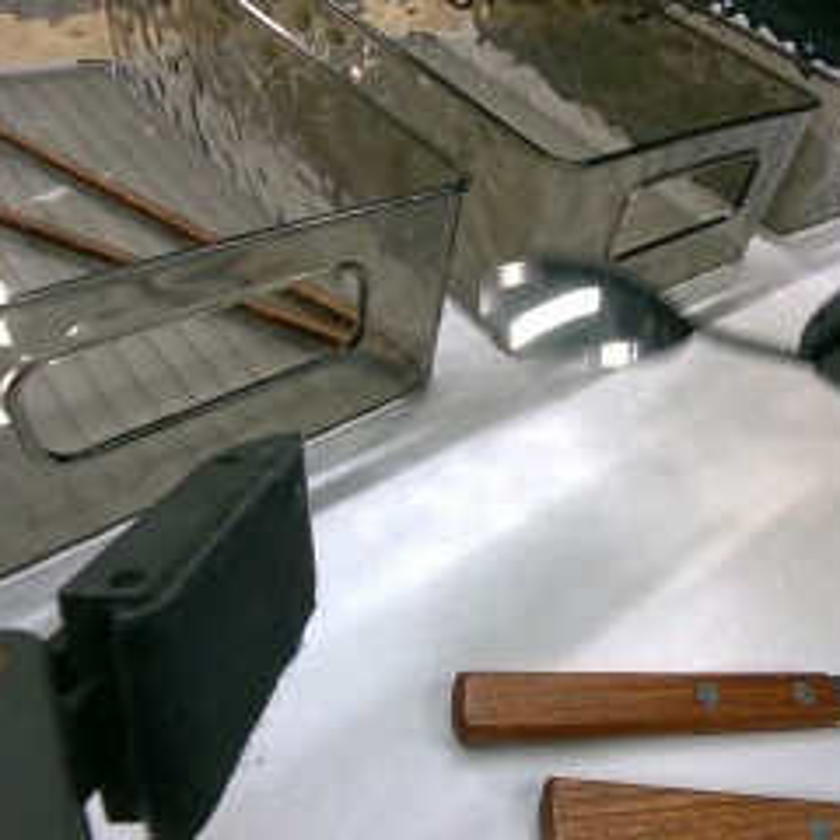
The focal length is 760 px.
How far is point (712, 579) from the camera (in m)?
0.222
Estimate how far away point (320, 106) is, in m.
0.242
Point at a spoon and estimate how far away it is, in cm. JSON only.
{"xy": [568, 309], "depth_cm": 17.4}
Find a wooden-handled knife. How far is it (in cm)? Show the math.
Location: (509, 708)
Opposite edges: (717, 673), (717, 733)
Apparent size = 733 − 673 = 60 px
Actual size ≈ 1.4 cm
Depth = focal length × actual size / apparent size = 760 × 1.4 / 60 = 17.7 cm
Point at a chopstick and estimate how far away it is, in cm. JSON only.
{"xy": [313, 330], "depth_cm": 24.9}
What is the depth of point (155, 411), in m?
0.219
